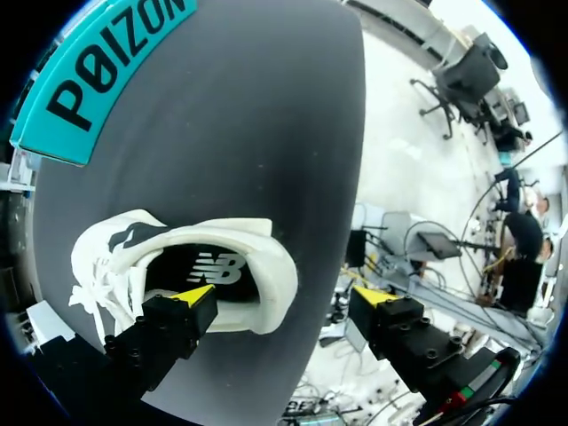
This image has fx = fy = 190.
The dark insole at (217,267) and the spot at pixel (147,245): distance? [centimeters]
7.2 centimeters.
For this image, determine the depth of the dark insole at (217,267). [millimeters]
160 millimeters.
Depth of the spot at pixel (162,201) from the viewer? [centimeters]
18.4 centimeters.
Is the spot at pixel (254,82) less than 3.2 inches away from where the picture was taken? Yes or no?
No.
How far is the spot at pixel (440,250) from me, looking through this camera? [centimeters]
62.2 centimeters.
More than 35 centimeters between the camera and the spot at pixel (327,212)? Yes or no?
No.
